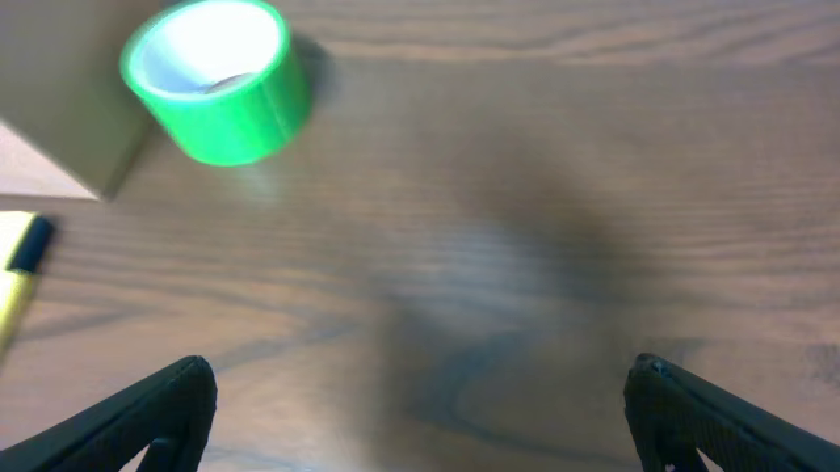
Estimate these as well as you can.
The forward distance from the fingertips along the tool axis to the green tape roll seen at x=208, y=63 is 21.9 centimetres.
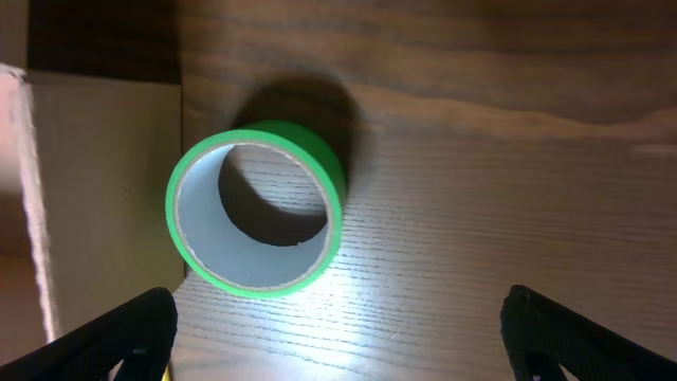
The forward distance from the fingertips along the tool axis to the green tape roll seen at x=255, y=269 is 8.9 centimetres.
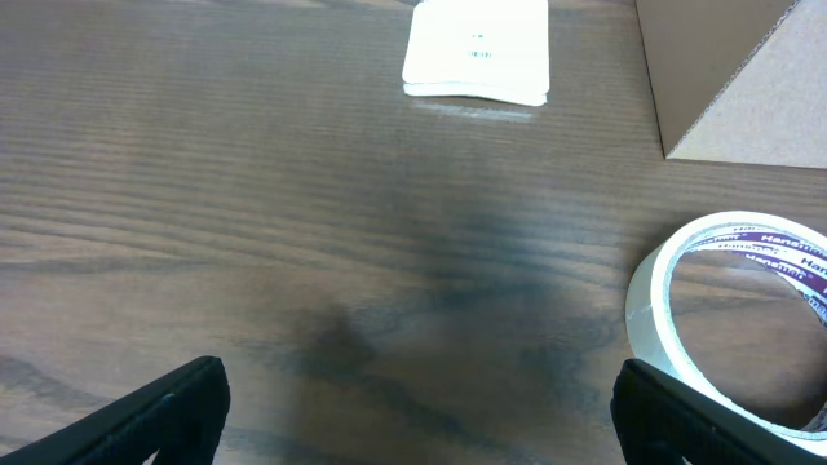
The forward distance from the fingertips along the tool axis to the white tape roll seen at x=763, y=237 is 8.5 centimetres.
